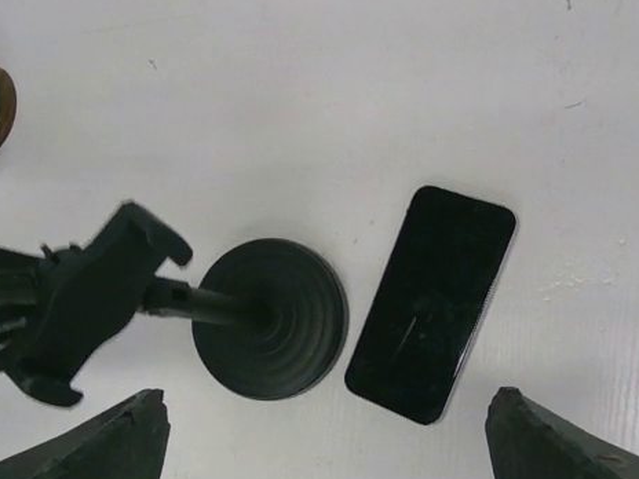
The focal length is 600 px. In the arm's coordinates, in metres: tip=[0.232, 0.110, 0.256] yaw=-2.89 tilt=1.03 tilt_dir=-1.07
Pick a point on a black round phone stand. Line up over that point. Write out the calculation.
Black round phone stand: at (270, 357)
Spot straight below the gripper: (476, 391)
Gap right in the image ≈ -0.138 m
Gap up in the image ≈ 0.023 m
Image right, in the arm's axes = (cos(yaw), sin(yaw)) = (cos(-2.89), sin(-2.89)) = (-0.969, -0.249)
Image up, in the arm's axes = (-sin(yaw), cos(yaw)) = (0.249, -0.969)
Move = gap right · image right + gap up · image up = -0.138 · (-0.969, -0.249) + 0.023 · (0.249, -0.969) = (0.139, 0.012) m
Target = tip + move = (0.232, 0.110) + (0.139, 0.012) = (0.371, 0.122) m
Distance to move = √(0.139² + 0.012²) = 0.140 m
Lined up before the move (within 0.02 m)? 0.140 ≥ 0.02, so no
